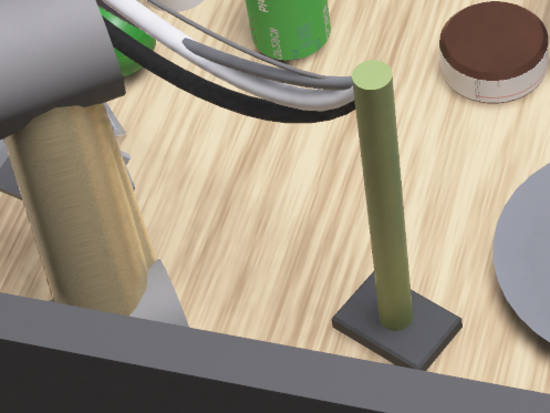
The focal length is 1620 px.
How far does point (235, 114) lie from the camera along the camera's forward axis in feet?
4.197

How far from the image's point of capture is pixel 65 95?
2.452 feet

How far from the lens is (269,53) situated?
1302 millimetres

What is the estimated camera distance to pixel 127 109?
1296mm

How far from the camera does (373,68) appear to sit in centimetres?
93.4

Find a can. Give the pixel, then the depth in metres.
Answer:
(494, 52), 1.241 metres

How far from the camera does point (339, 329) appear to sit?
1137 mm

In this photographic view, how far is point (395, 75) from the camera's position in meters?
1.285

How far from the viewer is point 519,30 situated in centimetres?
125.3
